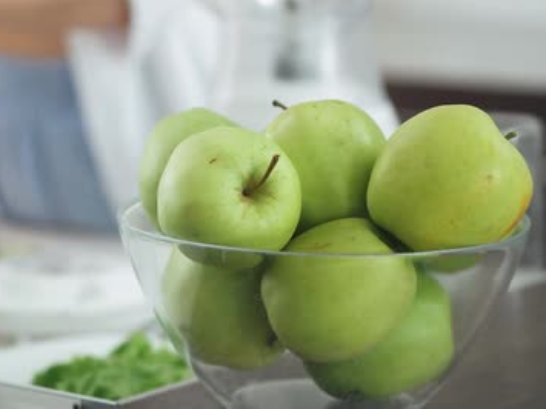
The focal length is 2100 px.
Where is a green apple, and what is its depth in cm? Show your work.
Location: (449, 180)
Opposite edges: (366, 192), (529, 171)
Apparent size = √((529 - 366)² + (192 - 171)²) = 164 px
Physical size ≈ 7.5 cm
Distance from the camera = focal length · physical size / apparent size = 2100 · 7.5 / 164 = 96.0 cm
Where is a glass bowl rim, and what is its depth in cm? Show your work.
Location: (271, 252)
Opposite edges: (120, 234), (523, 240)
Apparent size = √((523 - 120)² + (240 - 234)²) = 403 px
Physical size ≈ 19.1 cm
Distance from the camera = focal length · physical size / apparent size = 2100 · 19.1 / 403 = 99.5 cm
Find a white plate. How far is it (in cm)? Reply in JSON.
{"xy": [54, 292], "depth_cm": 143.3}
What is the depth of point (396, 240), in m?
0.977
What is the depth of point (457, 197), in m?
0.956
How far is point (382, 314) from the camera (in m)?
0.942
